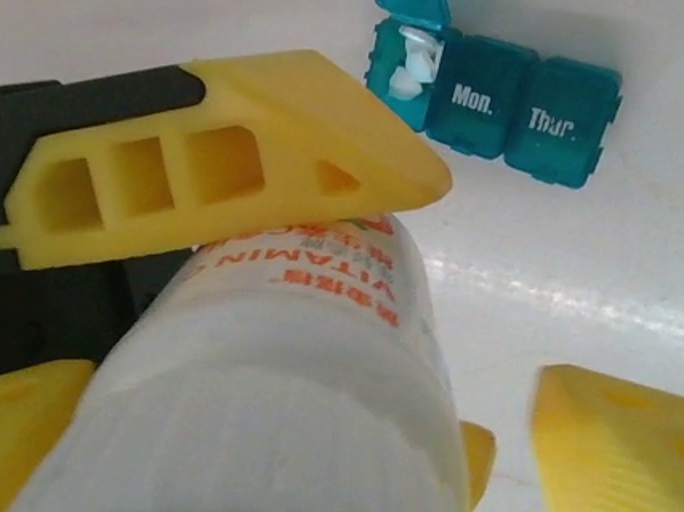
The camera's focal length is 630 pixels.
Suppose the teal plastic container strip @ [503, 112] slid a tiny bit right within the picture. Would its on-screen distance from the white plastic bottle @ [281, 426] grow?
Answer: yes
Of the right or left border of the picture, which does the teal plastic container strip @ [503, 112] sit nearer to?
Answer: right
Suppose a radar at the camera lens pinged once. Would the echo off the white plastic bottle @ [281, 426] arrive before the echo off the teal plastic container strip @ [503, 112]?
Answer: yes
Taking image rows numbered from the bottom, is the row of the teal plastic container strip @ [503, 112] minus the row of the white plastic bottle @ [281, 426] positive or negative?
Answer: positive
